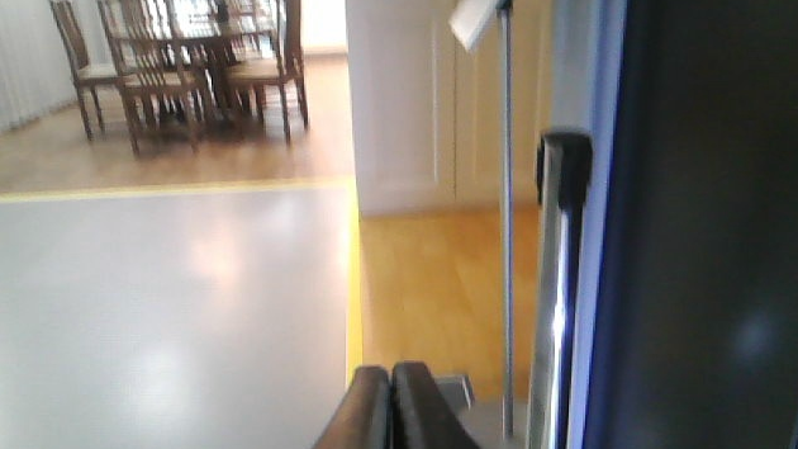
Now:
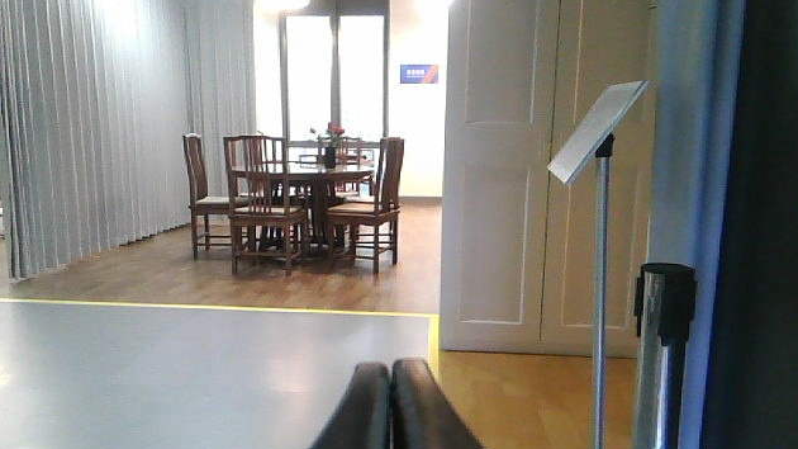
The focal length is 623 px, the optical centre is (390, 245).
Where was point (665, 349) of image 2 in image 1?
[564, 218]
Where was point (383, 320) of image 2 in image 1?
[301, 193]
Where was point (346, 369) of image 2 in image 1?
[267, 245]
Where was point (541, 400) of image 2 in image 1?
[458, 254]
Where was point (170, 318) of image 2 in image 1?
[72, 209]
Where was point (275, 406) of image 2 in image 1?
[198, 289]
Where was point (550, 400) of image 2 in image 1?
[466, 253]
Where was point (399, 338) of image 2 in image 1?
[320, 209]
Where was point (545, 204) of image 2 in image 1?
[453, 59]
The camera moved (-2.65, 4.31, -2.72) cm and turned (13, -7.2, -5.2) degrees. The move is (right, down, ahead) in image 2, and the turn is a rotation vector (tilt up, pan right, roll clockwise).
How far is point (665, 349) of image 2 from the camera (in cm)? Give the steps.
Match in image 1: (564, 218)
Lens distortion: small
Without the rotation = (564, 218) rotated by (-13, 7.2, 5.2) degrees = (652, 384)
Shift in y = 384 - 349 = 35 px
Pixels from centre = 384 - 245 = 139 px
Depth = (focal length · move down - pixels from centre · move ahead) / shift = (623 · 4.31 - 139 · (-2.72)) / 35 = (2685.13 - (-378.08)) / 35 = 3063.21 / 35 = 87.5 cm
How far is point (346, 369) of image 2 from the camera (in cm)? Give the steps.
Match in image 1: (267, 245)
Lens distortion: small
Without the rotation = (267, 245) rotated by (-13, 7.2, 5.2) degrees = (339, 380)
Shift in y = 380 - 369 = 11 px
Pixels from centre = 380 - 245 = 135 px
Depth = (focal length · move down - pixels from centre · move ahead) / shift = (623 · 4.31 - 135 · (-2.72)) / 11 = (2685.13 - (-367.2)) / 11 = 3052.33 / 11 = 277.5 cm
